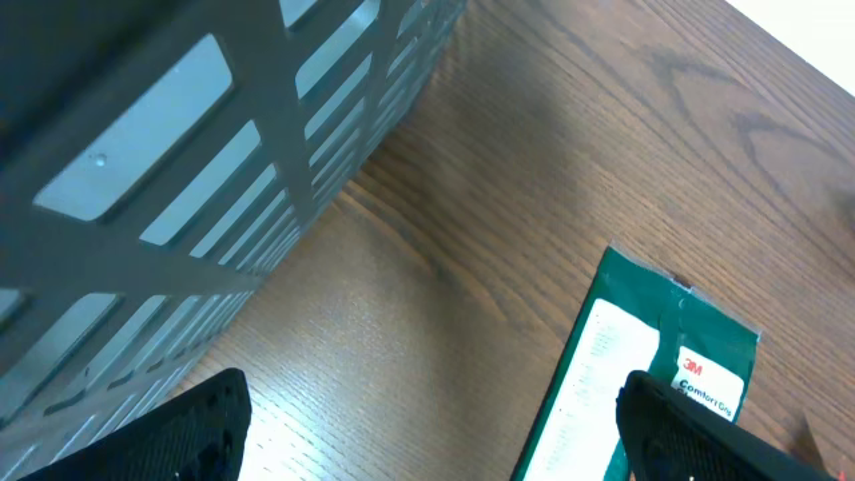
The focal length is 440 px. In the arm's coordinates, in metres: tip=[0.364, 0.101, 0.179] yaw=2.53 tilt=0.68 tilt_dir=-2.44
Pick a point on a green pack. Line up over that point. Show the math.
Green pack: pixel (648, 328)
Spot straight below the gripper: (370, 351)
Gap right in the image ~ 0.194 m
Gap up in the image ~ 0.016 m
Image right, in the arm's axes = (cos(yaw), sin(yaw)) = (cos(2.53), sin(2.53)) = (-0.819, 0.574)
Image up, in the arm's axes = (-sin(yaw), cos(yaw)) = (-0.574, -0.819)
Move = gap right * image right + gap up * image up = 0.194 * (-0.819, 0.574) + 0.016 * (-0.574, -0.819) = (-0.168, 0.098) m
Goal = tip + move = (0.364, 0.101) + (-0.168, 0.098) = (0.196, 0.199) m
Distance to move = sqrt((-0.168)**2 + 0.098**2) = 0.194 m
Lined up before the move (within 0.02 m)? 0.194 >= 0.02, so no
